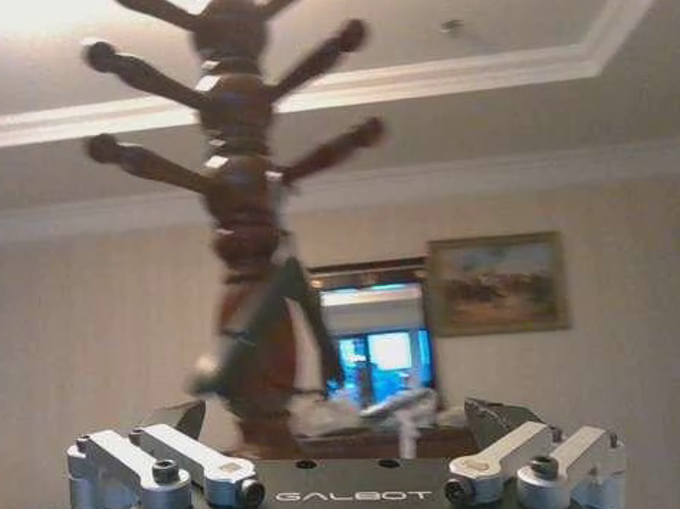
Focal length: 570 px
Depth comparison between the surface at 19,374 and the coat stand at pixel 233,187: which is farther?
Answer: the surface at 19,374
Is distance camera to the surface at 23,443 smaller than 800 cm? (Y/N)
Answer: Y
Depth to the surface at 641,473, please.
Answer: ~331.2 cm
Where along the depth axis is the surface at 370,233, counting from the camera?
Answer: ~371.0 cm
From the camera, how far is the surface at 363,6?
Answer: ~233.2 cm
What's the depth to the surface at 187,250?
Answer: ~374.0 cm
